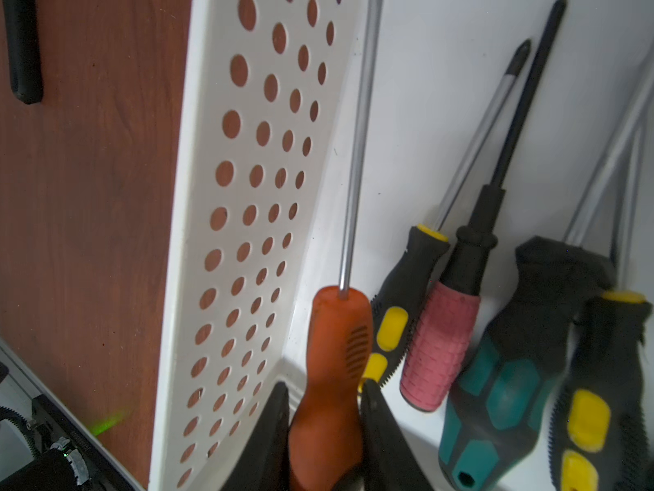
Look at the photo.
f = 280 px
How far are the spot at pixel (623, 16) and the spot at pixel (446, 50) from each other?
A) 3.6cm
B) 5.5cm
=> B) 5.5cm
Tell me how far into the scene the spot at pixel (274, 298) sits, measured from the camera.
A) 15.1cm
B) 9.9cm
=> A) 15.1cm
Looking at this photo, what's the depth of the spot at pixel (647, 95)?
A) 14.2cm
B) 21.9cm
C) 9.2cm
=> C) 9.2cm
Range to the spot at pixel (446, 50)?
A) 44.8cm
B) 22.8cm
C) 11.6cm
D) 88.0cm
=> C) 11.6cm
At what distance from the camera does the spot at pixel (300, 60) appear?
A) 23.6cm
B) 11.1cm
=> B) 11.1cm
